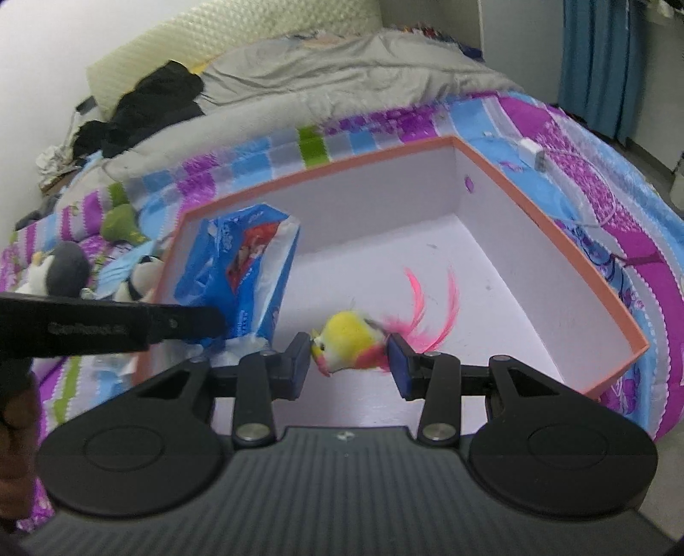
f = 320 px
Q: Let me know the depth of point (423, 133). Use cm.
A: 58.2
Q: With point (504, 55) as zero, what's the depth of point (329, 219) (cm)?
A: -100.5
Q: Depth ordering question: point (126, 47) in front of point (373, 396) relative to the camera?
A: no
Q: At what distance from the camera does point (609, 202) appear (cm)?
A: 36.2
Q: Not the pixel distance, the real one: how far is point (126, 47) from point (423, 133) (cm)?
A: 192.4
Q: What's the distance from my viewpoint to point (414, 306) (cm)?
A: 33.1
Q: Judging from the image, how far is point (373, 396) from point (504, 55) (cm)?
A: 198.2
